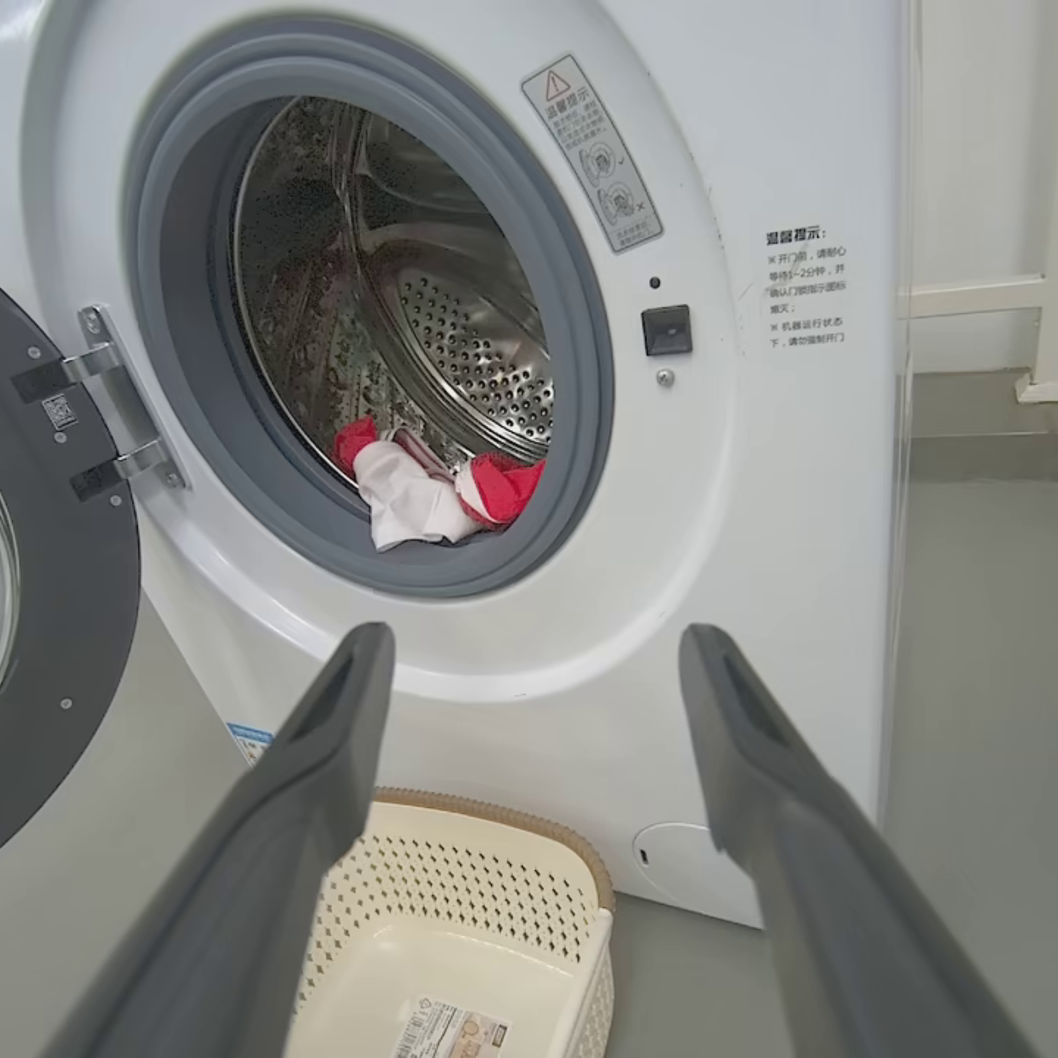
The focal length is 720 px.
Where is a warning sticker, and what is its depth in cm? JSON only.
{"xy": [563, 97], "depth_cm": 29.0}
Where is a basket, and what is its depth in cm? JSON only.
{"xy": [459, 960], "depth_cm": 53.6}
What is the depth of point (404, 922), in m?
0.56
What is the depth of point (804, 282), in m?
0.27
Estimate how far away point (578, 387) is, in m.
0.35
